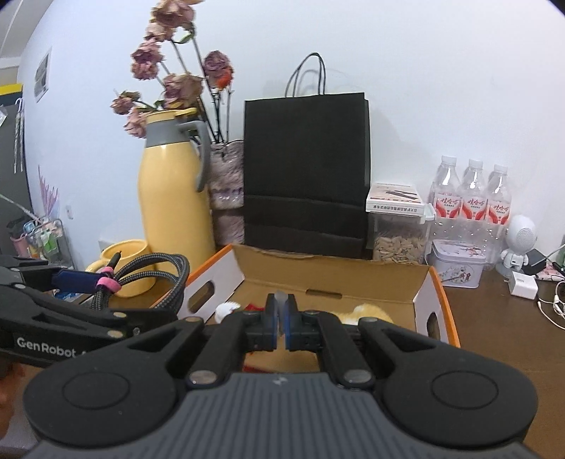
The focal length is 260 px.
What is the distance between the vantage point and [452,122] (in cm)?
42.2

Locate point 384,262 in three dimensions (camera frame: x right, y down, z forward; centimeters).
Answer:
(15.0, 4.0, 36.5)

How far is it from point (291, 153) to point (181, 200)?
220 millimetres

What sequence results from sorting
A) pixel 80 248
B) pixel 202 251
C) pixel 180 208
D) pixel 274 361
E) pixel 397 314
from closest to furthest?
pixel 274 361
pixel 397 314
pixel 180 208
pixel 202 251
pixel 80 248

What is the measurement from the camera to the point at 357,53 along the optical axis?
448mm

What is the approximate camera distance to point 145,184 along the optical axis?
1.388ft

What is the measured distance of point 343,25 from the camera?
43.0cm

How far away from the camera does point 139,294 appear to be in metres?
0.417

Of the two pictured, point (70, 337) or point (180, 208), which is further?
point (180, 208)

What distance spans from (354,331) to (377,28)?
1.979 feet

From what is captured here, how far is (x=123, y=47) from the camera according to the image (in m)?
0.679

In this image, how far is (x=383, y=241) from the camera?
0.452 metres

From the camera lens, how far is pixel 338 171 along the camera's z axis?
44.9 centimetres

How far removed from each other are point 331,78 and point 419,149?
241 mm

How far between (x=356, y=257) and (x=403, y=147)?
0.827ft

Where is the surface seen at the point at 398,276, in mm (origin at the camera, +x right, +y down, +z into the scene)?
(174, 61, 363)

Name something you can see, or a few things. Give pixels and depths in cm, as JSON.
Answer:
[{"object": "box", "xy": [339, 279], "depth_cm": 39.7}]

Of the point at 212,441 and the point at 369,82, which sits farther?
the point at 369,82
